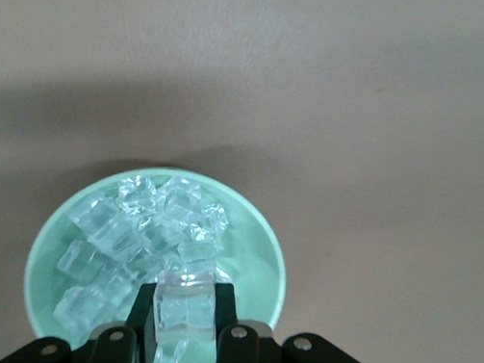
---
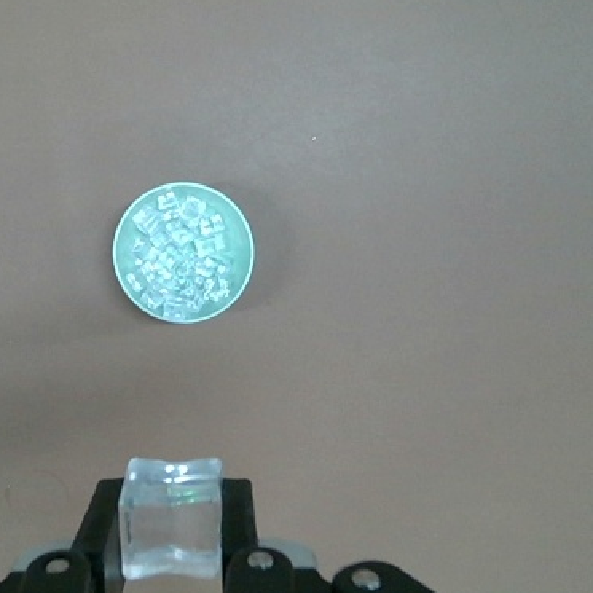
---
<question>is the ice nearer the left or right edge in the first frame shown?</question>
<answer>left</answer>
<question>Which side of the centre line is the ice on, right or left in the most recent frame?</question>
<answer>left</answer>
